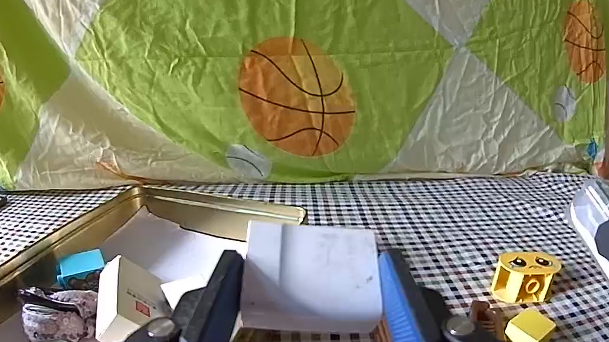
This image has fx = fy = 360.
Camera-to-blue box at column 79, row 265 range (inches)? 9.1
